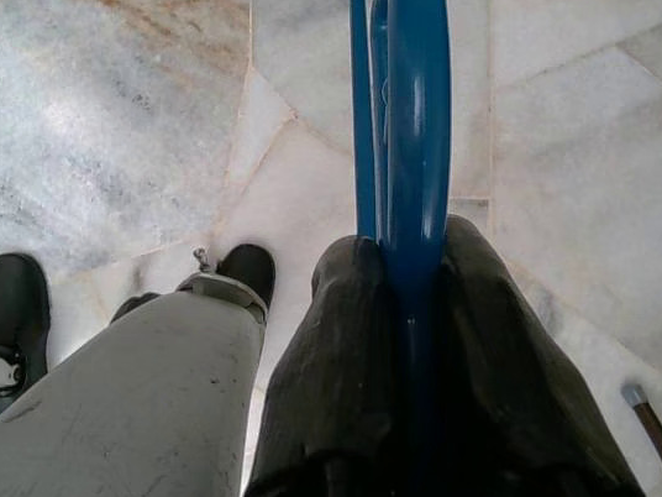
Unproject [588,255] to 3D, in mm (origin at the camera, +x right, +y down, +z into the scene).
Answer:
(354, 10, 684)

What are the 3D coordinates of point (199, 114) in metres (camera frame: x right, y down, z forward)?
(-0.165, -0.167, 0.623)

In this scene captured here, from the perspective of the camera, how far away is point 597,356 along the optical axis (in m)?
0.687

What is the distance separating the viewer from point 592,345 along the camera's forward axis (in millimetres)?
687

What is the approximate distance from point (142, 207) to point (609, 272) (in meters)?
0.630

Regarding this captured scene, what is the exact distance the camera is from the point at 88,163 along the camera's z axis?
61.3 cm

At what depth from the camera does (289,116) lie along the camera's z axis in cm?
63.3

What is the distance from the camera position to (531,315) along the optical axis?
6.7 cm

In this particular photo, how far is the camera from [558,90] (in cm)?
67.5

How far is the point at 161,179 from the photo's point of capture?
0.621 meters

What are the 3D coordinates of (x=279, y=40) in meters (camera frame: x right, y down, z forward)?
(-0.065, -0.261, 0.630)

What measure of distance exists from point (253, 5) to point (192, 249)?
31.4 cm

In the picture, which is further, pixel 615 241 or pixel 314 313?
pixel 615 241

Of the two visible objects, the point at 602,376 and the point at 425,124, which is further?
the point at 602,376

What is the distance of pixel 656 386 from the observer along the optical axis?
0.693 meters

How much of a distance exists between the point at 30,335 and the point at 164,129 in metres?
0.299

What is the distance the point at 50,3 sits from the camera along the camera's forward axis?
23.76 inches

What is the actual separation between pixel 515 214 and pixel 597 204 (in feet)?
0.386

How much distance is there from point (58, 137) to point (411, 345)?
2.153ft

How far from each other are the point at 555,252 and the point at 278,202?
38.1 cm

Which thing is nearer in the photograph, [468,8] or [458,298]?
[458,298]
